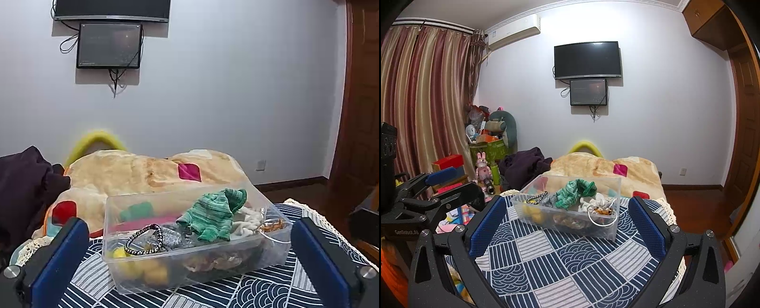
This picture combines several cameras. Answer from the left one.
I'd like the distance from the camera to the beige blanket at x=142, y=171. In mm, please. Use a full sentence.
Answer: In camera coordinates, the beige blanket at x=142, y=171 has a depth of 850 mm.
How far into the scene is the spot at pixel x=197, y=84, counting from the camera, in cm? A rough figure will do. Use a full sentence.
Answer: From the lens, the spot at pixel x=197, y=84 is about 166 cm away.
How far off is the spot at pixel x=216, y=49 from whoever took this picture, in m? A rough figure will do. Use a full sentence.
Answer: The spot at pixel x=216, y=49 lies at roughly 1.63 m from the camera.
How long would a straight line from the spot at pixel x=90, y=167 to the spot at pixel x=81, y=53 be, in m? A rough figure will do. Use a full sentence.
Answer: The distance of the spot at pixel x=90, y=167 from the spot at pixel x=81, y=53 is about 0.85 m.
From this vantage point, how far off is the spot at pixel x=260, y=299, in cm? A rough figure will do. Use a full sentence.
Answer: The estimated depth of the spot at pixel x=260, y=299 from the camera is 28 cm.
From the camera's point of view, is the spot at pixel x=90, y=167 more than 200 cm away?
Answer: no
